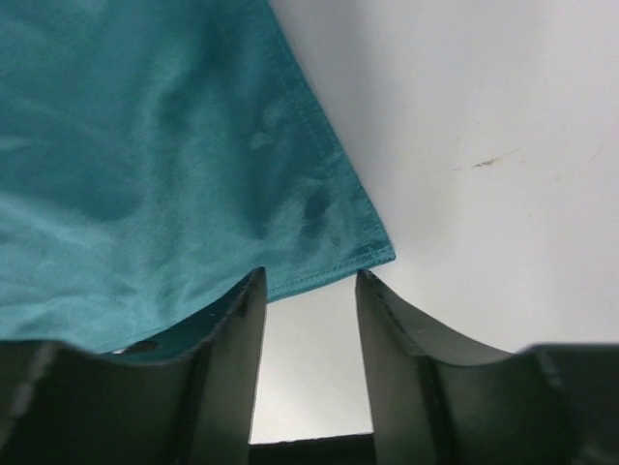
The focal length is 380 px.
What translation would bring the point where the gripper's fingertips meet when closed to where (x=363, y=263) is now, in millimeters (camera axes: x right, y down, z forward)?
(24, -3, 22)

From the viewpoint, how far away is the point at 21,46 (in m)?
0.140

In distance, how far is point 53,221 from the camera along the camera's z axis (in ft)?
0.604

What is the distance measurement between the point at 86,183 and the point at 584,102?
201 mm

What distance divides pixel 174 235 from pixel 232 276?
3.4 cm

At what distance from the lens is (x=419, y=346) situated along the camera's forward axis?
0.075 m

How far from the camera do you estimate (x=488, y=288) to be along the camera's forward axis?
0.561 feet

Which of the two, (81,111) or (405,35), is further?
(81,111)

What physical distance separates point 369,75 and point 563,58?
0.199 feet

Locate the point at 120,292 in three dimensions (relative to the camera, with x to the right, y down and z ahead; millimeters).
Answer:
(-108, 33, 207)

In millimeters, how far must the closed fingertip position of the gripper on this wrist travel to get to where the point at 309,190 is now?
35

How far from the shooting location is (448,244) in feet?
0.524

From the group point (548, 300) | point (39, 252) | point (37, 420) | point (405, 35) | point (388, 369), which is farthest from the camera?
point (39, 252)

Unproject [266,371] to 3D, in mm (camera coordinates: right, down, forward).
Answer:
(-29, 86, 231)

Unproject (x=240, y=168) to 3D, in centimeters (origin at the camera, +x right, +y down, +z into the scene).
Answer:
(-3.0, -2.7, 15.5)

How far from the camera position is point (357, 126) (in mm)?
137

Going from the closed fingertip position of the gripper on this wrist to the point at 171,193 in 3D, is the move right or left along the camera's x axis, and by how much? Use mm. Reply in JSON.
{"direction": "left", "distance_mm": 62}

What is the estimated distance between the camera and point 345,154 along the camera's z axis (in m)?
0.144

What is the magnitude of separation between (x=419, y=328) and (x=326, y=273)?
0.095 meters

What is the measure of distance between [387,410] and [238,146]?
110 millimetres

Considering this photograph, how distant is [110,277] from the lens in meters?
0.202

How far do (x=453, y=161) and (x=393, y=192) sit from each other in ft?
0.082

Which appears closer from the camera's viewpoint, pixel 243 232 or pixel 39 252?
pixel 243 232

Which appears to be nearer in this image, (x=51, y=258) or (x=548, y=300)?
(x=548, y=300)

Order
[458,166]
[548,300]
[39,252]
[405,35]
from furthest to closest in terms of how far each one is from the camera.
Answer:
1. [39,252]
2. [548,300]
3. [458,166]
4. [405,35]

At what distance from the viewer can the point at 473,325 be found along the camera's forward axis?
7.39 inches

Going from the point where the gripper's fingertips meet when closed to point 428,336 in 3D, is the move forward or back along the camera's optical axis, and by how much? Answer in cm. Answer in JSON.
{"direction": "back", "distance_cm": 6.8}
